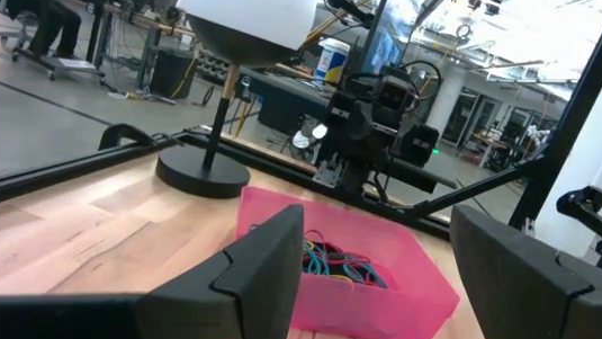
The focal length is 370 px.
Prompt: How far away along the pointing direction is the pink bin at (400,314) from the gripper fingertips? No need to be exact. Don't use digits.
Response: two hundred fifteen millimetres

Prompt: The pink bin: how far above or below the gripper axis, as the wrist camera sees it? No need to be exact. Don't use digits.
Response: down: two hundred thirty-nine millimetres

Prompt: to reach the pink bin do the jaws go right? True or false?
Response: true

